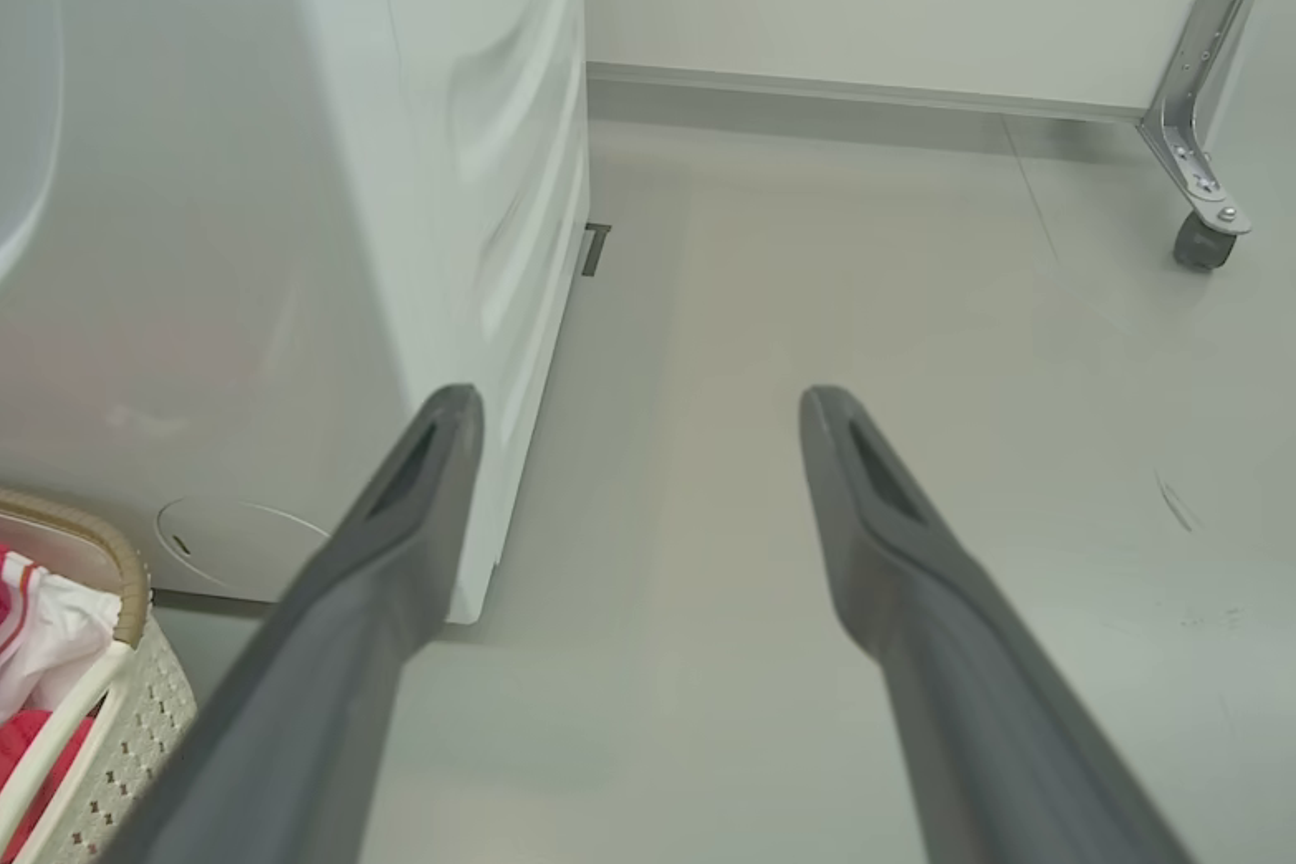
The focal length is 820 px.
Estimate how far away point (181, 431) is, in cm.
34.8
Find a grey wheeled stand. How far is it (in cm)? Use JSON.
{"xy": [1215, 222], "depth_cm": 70.9}
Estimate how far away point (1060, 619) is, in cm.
48.8
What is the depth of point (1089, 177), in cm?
84.8
